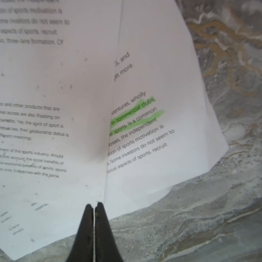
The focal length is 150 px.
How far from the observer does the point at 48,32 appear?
87 millimetres

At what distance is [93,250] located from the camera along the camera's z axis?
5.9cm

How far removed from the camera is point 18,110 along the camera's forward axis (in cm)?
10.0

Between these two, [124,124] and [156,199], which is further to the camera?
[156,199]

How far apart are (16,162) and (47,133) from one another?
0.146ft

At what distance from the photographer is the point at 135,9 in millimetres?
92

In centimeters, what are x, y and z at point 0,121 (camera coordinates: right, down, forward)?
(-10.9, -0.7, 10.0)

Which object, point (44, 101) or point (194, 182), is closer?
point (44, 101)

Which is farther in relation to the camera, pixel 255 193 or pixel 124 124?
pixel 255 193

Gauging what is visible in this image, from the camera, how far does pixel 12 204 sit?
0.127m

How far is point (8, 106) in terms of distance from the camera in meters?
0.097

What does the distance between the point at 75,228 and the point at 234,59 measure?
0.187 m

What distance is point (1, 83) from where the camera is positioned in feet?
0.298

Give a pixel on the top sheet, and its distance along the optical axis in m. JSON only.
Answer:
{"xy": [6, 79], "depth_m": 0.091}

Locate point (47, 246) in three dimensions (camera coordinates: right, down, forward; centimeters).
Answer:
(-9.4, 12.4, 15.1)

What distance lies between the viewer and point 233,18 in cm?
10.4

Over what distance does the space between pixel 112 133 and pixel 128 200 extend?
6.4 centimetres
